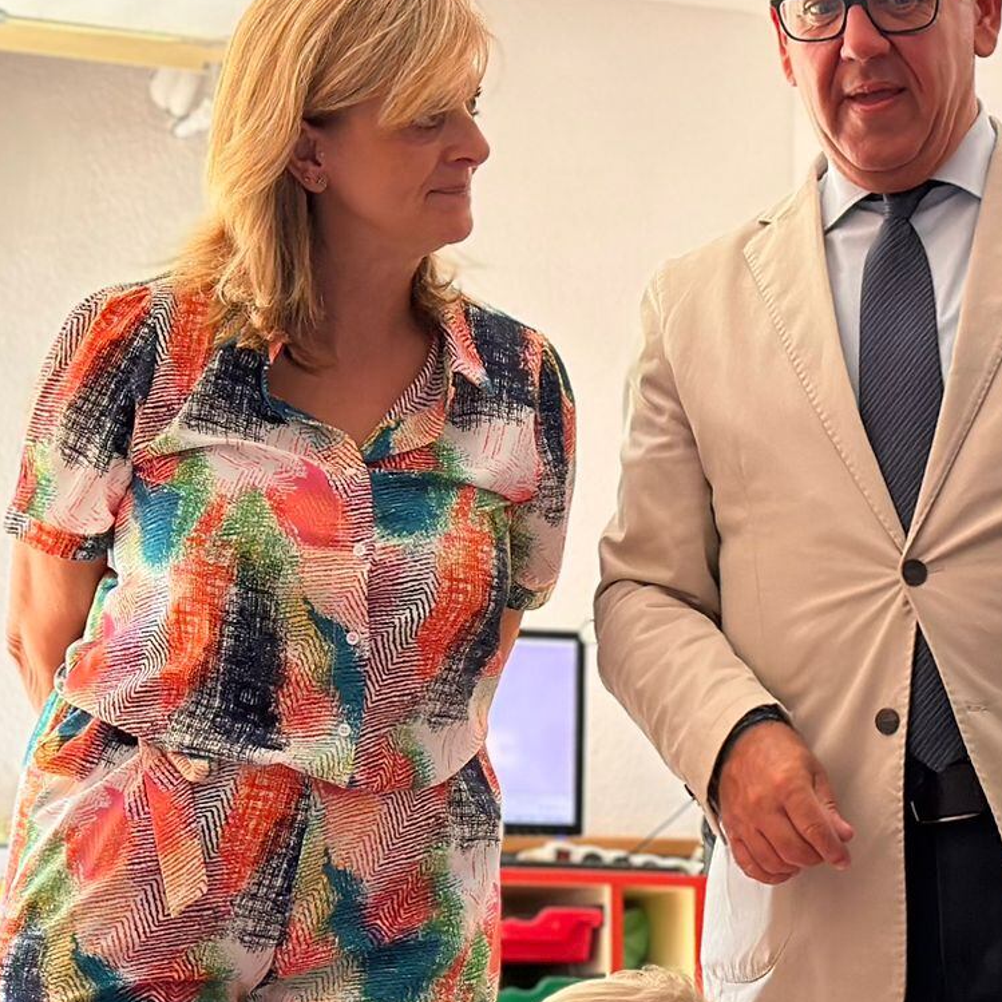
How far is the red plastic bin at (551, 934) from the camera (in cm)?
450.4
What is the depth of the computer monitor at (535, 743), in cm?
502.3
